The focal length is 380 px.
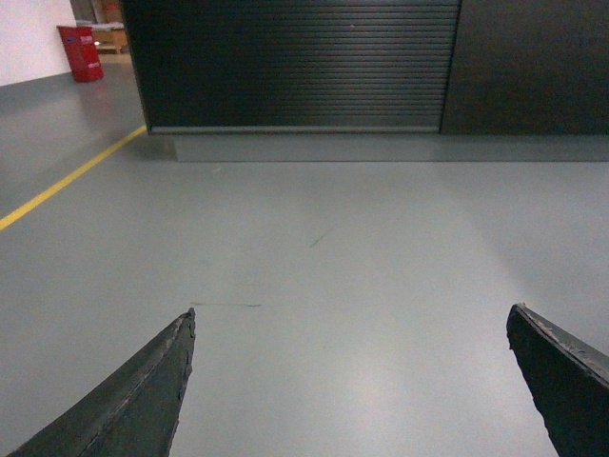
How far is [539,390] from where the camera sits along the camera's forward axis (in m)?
0.088

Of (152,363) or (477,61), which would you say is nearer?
(152,363)

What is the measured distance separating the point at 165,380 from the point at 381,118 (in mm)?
1711

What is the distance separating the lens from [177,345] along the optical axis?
90 mm

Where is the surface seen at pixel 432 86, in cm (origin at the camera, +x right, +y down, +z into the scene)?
(50.4, -63.1, 160.2)

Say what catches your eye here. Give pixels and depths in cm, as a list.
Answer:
- checkout [294, 63]: 157.0 cm

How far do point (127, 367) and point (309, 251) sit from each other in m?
1.118

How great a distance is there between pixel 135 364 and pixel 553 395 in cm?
9.0

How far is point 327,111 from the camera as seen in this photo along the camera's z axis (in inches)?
65.40

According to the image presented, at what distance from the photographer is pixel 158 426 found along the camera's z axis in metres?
0.082

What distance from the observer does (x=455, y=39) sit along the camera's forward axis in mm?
1512

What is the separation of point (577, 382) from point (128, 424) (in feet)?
0.287

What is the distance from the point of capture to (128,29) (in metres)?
1.491

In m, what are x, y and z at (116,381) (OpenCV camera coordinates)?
(-0.039, 0.029, 0.076)

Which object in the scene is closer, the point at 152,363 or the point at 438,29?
the point at 152,363

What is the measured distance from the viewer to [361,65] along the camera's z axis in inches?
61.72

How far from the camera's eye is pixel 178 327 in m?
0.092
